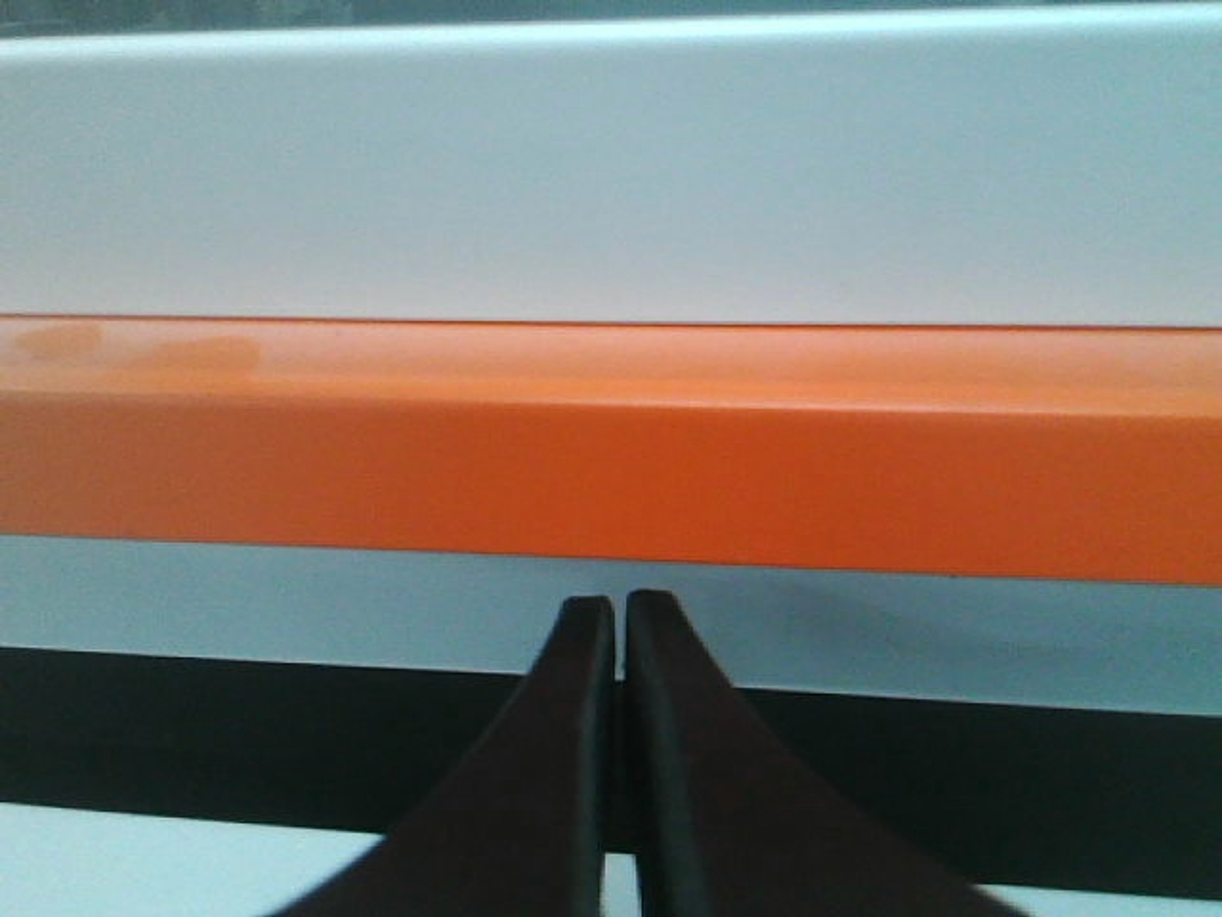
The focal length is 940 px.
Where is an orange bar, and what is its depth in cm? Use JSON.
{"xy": [923, 449], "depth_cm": 10.8}
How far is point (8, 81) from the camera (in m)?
0.123
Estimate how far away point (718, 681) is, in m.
0.093
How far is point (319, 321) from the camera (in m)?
0.135
